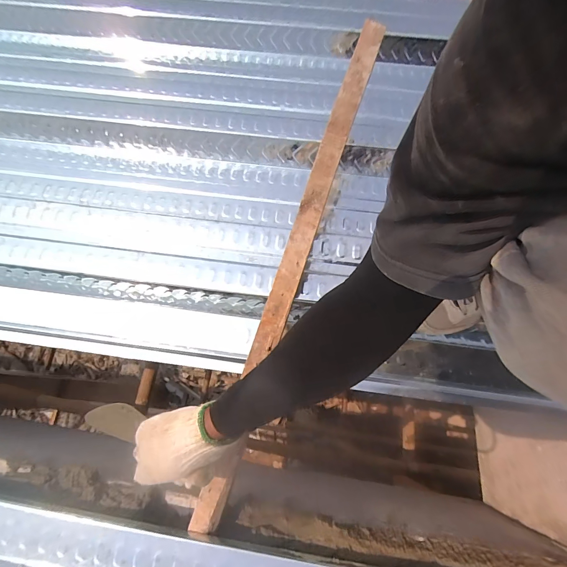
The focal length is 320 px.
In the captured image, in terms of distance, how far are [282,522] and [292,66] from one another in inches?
38.13

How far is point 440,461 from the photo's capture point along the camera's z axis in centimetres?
151.6

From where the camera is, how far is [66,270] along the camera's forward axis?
1.799 ft

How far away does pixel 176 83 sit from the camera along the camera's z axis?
70.9 cm

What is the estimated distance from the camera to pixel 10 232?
1.851 feet

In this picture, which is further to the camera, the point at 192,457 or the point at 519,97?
the point at 192,457

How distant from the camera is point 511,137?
5.86 inches

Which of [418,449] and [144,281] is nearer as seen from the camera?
[144,281]

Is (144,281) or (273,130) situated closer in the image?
(144,281)

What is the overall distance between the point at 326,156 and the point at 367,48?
20.1 cm

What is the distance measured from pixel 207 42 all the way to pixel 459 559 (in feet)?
3.86

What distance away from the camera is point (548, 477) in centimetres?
58.6

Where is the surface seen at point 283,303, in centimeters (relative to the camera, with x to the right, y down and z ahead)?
(0.0, 3.0, 46.2)

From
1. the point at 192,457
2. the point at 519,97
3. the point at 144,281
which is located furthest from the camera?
the point at 144,281

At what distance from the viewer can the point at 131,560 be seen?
0.42 m

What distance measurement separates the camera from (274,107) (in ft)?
2.19

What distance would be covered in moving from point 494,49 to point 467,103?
0.02 meters

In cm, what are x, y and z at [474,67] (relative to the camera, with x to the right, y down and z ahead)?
(9.0, -10.2, 14.9)

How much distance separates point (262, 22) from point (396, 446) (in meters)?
1.77

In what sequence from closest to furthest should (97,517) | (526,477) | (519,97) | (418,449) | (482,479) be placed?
(519,97) < (97,517) < (526,477) < (482,479) < (418,449)

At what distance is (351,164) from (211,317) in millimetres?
417

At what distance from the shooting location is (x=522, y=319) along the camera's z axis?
0.529ft

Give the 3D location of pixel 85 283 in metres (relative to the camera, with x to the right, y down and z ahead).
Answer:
(-0.347, 0.000, 0.555)
